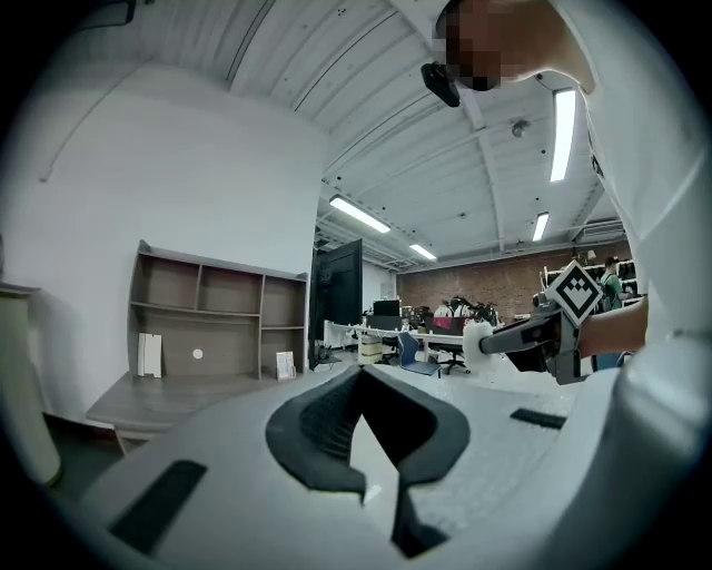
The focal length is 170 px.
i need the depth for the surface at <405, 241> 3.81 metres
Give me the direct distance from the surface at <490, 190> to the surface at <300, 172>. 2.79 metres
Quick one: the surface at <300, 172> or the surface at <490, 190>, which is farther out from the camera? the surface at <490, 190>
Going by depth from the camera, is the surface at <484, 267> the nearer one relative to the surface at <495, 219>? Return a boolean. false
